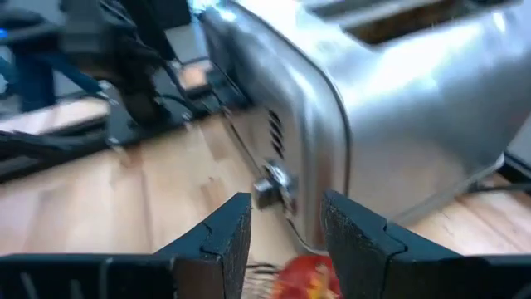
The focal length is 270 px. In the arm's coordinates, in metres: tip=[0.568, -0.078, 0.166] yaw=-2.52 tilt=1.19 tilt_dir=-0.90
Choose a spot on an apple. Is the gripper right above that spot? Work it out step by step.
Apple: at (306, 275)
Going straight down, the gripper lands at: (297, 283)
Gap right in the picture: about 0.007 m
Gap up in the picture: about 0.005 m
Picture right, in the arm's axes = (cos(yaw), sin(yaw)) = (cos(-2.52), sin(-2.52)) = (-0.813, -0.582)
Picture up, in the arm's axes = (-sin(yaw), cos(yaw)) = (0.582, -0.813)
Move = gap right * picture right + gap up * picture up = 0.007 * (-0.813, -0.582) + 0.005 * (0.582, -0.813) = (-0.003, -0.008) m
Target = tip + move = (0.568, -0.078) + (-0.003, -0.008) = (0.565, -0.086) m
Distance to move = sqrt((-0.003)^2 + (-0.008)^2) = 0.009 m
Lined up (within 0.02 m)? 0.009 < 0.02, so yes
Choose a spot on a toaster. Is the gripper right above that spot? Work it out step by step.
Toaster: at (390, 108)
Going straight down, the gripper lands at: (297, 283)
Gap right in the picture: about 0.064 m
Gap up in the picture: about 0.066 m
Picture right, in the arm's axes = (cos(yaw), sin(yaw)) = (cos(-2.52), sin(-2.52)) = (-0.813, -0.582)
Picture up, in the arm's axes = (-sin(yaw), cos(yaw)) = (0.582, -0.813)
Move = gap right * picture right + gap up * picture up = 0.064 * (-0.813, -0.582) + 0.066 * (0.582, -0.813) = (-0.014, -0.091) m
Target = tip + move = (0.568, -0.078) + (-0.014, -0.091) = (0.554, -0.169) m
Distance to move = sqrt((-0.014)^2 + (-0.091)^2) = 0.092 m
Lined up (within 0.02 m)? 0.092 >= 0.02, so no
